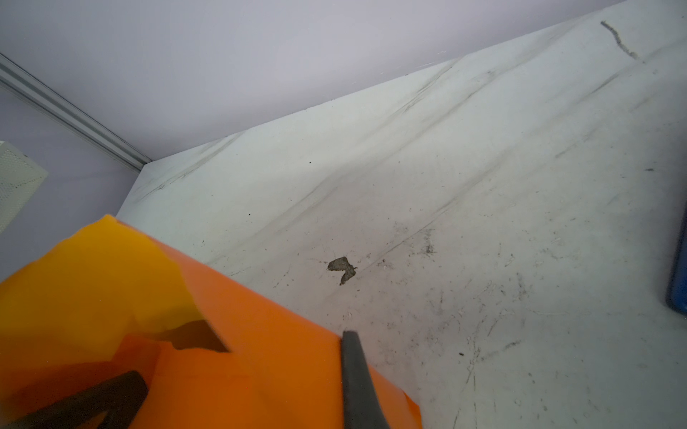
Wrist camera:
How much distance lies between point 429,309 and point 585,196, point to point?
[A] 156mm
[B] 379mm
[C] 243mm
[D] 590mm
A

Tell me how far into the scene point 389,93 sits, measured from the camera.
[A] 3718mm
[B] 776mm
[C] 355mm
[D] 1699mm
C

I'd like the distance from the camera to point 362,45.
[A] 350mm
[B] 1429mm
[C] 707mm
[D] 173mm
A

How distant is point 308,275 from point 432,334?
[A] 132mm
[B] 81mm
A

